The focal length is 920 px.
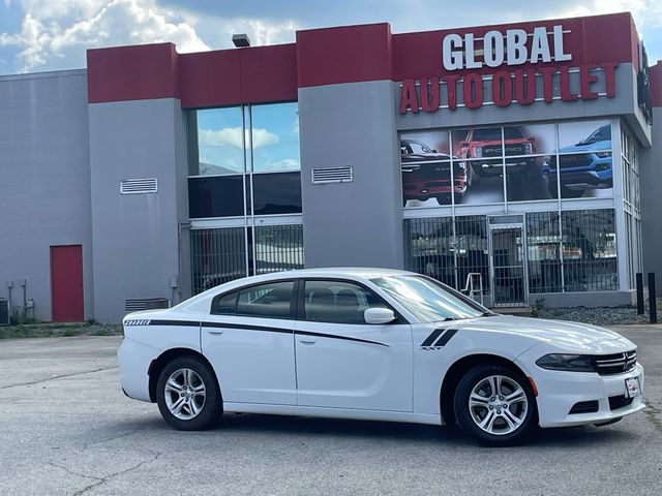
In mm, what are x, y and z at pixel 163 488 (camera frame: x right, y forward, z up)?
(-1203, 6629, -1732)

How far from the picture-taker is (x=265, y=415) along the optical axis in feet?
31.9

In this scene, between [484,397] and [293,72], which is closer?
[484,397]

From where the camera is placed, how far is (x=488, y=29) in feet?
78.1

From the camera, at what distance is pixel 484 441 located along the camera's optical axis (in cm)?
759

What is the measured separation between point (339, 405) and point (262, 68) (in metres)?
18.6

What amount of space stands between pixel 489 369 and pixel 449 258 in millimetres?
16789

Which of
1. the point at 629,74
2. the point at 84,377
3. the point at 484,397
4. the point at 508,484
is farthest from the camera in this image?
the point at 629,74

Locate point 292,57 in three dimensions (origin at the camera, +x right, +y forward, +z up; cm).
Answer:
(-106, 2525, 523)

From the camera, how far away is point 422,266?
2462 centimetres

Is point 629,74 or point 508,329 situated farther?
point 629,74

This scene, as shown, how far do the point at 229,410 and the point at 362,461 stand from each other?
182cm

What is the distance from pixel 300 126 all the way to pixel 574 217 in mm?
7562

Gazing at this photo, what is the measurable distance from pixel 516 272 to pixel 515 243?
76 cm

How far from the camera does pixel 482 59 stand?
23.8 metres

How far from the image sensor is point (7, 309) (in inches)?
1022

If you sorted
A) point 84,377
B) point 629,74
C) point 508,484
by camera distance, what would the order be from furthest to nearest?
point 629,74, point 84,377, point 508,484

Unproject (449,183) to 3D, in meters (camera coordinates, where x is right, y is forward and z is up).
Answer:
(3.14, 24.44, 1.72)

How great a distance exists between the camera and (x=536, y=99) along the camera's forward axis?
930 inches

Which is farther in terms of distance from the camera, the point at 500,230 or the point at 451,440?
the point at 500,230

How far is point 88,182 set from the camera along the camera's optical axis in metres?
26.8

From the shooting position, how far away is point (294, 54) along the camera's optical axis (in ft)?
82.7

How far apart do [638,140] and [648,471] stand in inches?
924
